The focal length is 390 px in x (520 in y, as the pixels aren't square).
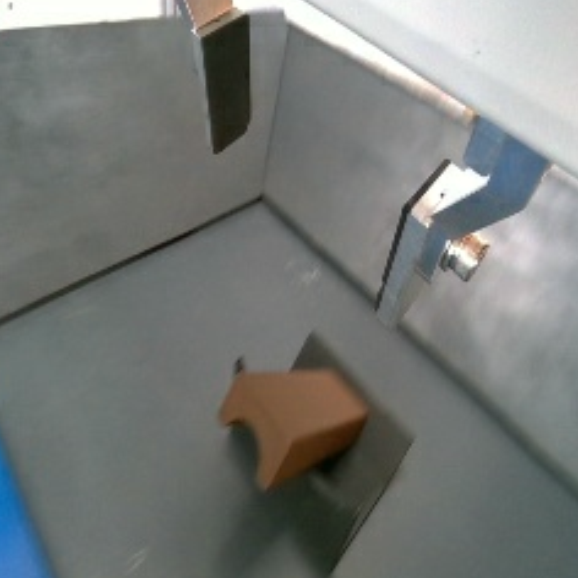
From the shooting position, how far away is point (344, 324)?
452 mm

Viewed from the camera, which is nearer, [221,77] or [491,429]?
[221,77]

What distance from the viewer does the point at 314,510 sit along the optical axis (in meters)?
0.28

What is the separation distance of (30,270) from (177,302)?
0.15 meters

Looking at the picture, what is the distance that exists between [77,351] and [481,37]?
38.9 cm

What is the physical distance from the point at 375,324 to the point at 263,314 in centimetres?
13.5

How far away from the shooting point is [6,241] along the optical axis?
367 mm

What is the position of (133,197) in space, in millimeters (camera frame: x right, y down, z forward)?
(-185, -82, 448)

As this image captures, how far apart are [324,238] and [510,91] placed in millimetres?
448

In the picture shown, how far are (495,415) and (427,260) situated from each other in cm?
36.4

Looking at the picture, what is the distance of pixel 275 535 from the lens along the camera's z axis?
0.984ft

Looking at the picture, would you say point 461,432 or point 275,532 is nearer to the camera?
point 275,532

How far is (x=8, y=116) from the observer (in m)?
0.37

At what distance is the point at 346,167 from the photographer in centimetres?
52.3

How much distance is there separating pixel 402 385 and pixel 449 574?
141 mm

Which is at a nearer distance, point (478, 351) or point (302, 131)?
point (478, 351)

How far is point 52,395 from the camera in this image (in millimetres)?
333

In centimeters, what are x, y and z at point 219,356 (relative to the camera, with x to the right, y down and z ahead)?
(-7.2, 5.2, 39.3)

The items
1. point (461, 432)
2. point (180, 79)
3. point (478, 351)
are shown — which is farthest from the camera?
point (180, 79)

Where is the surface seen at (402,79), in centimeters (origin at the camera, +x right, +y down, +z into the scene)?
(15.9, -22.0, 53.7)

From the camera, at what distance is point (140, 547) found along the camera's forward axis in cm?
27.7

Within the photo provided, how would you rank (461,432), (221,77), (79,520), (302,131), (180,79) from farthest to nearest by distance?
(302,131)
(180,79)
(461,432)
(79,520)
(221,77)

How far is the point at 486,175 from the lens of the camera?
0.09 metres
